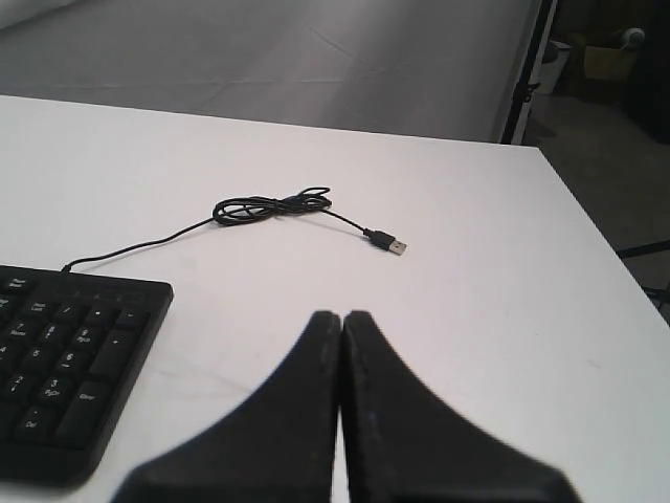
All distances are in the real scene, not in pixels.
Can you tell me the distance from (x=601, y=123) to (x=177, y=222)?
10.591 ft

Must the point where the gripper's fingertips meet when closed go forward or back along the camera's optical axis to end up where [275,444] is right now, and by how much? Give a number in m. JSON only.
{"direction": "back", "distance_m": 0.058}

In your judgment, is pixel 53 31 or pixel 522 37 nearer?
pixel 53 31

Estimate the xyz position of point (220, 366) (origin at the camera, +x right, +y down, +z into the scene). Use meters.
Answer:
(-0.074, 0.088, 0.338)

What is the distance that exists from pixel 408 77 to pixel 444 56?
0.084 metres

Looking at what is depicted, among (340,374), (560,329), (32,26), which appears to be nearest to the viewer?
(340,374)

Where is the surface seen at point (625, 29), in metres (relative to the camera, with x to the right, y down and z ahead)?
(1.877, -1.292, 3.354)

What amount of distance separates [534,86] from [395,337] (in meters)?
0.937

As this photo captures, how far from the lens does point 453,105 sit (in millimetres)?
1167

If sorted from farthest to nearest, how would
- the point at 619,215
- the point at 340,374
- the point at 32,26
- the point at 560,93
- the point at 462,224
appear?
1. the point at 560,93
2. the point at 619,215
3. the point at 32,26
4. the point at 462,224
5. the point at 340,374

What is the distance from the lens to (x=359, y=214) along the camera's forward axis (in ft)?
1.678

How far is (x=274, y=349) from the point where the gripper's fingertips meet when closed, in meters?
0.243

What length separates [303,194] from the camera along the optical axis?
51.6 centimetres

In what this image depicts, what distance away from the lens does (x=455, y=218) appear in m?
0.526

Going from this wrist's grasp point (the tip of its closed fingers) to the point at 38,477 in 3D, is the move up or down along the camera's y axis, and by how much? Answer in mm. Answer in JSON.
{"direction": "down", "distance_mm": 86}

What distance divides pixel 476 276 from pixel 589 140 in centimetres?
277.4

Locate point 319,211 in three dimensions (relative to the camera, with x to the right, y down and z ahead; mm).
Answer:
(-14, -19, 508)

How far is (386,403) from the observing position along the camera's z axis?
76 mm

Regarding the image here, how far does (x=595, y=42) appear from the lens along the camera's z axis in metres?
3.406

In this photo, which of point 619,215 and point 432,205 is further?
point 619,215

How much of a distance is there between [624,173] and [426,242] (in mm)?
2477

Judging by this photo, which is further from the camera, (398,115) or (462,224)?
(398,115)

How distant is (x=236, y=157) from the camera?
0.584 metres

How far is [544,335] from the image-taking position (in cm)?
39.6

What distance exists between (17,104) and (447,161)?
1.744 feet

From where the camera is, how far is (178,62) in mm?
1097

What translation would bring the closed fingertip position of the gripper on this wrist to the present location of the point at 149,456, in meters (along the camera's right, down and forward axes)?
(-0.102, 0.088, 0.162)
